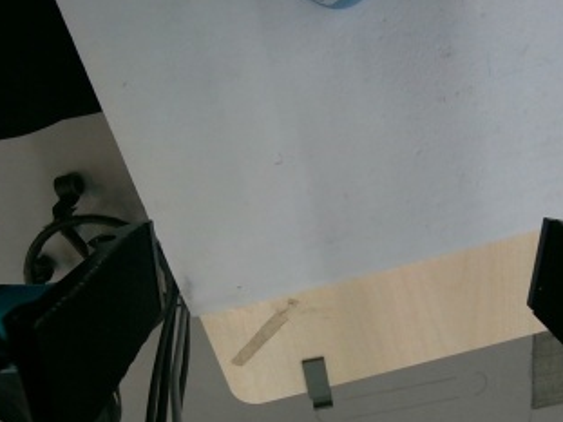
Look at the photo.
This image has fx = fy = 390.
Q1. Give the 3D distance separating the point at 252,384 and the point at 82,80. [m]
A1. Looks like 0.317 metres.

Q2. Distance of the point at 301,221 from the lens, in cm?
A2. Close to 28.7 centimetres.

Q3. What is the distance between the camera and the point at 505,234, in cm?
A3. The camera is 29.4 centimetres from the point at 505,234.

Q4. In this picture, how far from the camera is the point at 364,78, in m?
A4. 0.253 metres, roughly.

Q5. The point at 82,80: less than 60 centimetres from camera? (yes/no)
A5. Yes.

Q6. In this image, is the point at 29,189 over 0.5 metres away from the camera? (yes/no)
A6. Yes.

